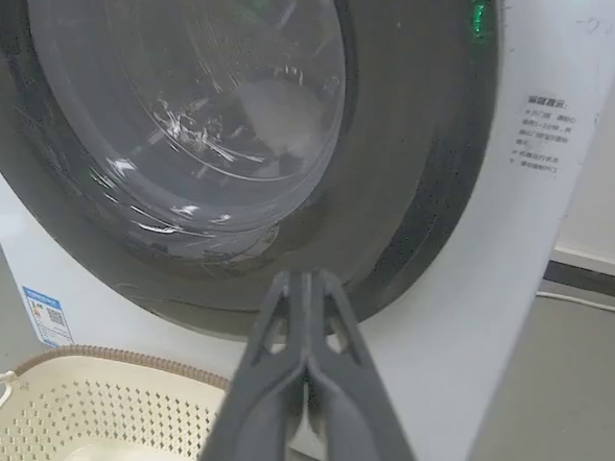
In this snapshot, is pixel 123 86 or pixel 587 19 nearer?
pixel 587 19

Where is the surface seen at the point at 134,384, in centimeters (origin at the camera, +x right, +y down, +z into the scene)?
(-20.3, 18.0, 58.1)

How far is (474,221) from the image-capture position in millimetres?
361

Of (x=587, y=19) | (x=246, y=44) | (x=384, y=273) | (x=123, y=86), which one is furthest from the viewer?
(x=123, y=86)

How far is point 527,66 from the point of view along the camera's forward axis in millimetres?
301

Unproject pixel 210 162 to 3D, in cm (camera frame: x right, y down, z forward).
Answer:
(-9.2, -6.4, 48.1)

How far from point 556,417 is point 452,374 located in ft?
1.20

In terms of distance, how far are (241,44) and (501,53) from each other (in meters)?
0.21

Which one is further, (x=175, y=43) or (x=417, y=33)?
(x=175, y=43)

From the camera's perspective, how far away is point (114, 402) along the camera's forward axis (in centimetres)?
59.7

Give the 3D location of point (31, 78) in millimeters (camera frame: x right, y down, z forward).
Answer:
(-252, -139, 462)

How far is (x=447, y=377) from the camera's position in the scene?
444mm

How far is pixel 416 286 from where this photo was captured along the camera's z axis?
0.41m

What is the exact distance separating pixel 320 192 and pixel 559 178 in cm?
15.6

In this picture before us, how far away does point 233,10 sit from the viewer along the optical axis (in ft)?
1.30

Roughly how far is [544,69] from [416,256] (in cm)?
13.3

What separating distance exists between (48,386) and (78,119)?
12.16 inches

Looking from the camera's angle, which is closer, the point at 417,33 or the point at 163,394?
the point at 417,33

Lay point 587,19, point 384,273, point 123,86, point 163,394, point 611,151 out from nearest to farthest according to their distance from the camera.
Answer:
point 587,19 < point 384,273 < point 123,86 < point 163,394 < point 611,151

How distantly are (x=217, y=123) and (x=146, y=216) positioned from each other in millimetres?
111

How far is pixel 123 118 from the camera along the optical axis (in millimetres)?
499

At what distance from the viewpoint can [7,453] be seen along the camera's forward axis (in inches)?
20.97

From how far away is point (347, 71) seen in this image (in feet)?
1.05
